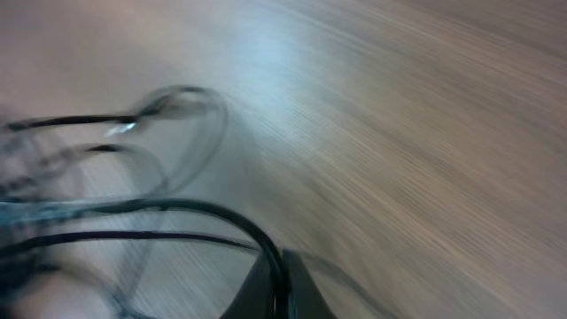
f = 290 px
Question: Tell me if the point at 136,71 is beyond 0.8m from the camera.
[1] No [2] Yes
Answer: 1

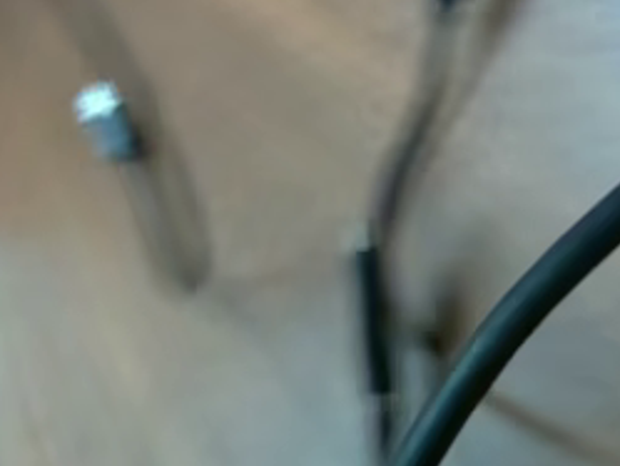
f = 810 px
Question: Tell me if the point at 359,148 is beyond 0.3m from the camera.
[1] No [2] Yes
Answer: 1

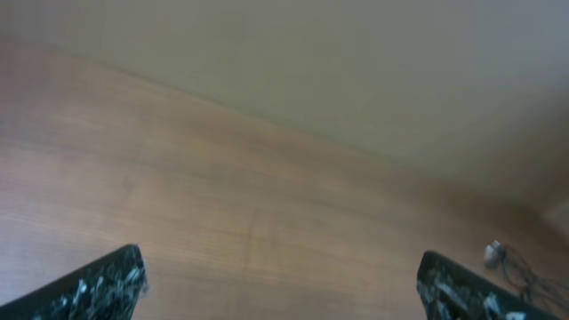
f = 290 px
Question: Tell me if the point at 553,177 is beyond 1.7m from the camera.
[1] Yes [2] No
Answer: 2

